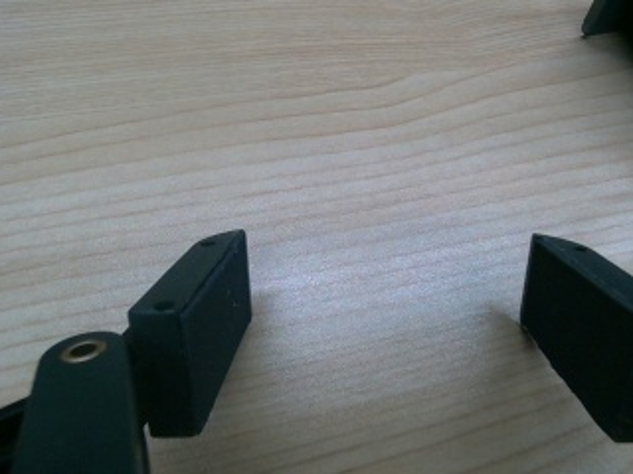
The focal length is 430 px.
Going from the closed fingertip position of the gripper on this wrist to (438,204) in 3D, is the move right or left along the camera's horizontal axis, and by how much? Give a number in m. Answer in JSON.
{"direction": "right", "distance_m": 0.018}

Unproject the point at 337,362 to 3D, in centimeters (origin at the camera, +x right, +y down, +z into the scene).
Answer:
(0.5, 3.0, 10.4)

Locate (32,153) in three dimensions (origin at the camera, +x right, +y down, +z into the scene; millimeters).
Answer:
(-87, -26, 138)

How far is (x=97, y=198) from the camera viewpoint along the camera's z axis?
129 mm

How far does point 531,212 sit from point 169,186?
0.351 ft

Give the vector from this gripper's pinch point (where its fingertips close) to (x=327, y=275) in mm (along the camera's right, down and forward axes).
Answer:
(-15, 3, 2)

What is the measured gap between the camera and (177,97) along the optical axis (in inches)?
5.84

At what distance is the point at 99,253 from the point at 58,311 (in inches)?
0.69

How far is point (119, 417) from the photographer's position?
0.171 feet

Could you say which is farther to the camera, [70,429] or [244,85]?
[244,85]

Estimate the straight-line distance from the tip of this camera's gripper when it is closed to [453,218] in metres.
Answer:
0.027

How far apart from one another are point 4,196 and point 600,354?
154 millimetres

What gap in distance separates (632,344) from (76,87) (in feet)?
0.562

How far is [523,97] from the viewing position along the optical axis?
144 millimetres

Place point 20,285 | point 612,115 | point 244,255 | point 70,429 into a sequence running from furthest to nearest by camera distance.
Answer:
point 612,115 > point 20,285 > point 244,255 > point 70,429

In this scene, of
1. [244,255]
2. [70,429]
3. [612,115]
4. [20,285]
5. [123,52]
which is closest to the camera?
[70,429]

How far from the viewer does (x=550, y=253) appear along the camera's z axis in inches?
3.11

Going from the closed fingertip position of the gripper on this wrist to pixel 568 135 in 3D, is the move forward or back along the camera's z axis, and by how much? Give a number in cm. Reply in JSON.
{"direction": "forward", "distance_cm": 2.3}

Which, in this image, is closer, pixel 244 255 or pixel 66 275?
pixel 244 255

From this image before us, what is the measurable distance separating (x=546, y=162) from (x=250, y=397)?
0.363ft

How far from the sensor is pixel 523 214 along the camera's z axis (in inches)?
4.78

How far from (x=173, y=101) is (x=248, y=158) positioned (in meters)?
0.036

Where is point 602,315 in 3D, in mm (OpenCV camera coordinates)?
(46, 13, 65)

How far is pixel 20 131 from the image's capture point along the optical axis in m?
0.143

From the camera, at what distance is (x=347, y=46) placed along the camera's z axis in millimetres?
159

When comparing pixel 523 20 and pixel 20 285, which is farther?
pixel 523 20

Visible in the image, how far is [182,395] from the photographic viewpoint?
0.068 m
